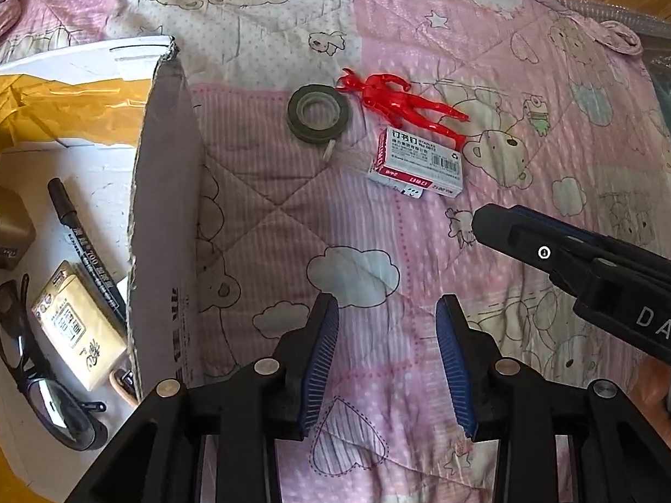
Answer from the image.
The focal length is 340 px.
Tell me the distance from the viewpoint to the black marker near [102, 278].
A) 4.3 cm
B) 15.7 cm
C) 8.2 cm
B

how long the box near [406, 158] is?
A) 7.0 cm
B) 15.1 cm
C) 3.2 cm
A

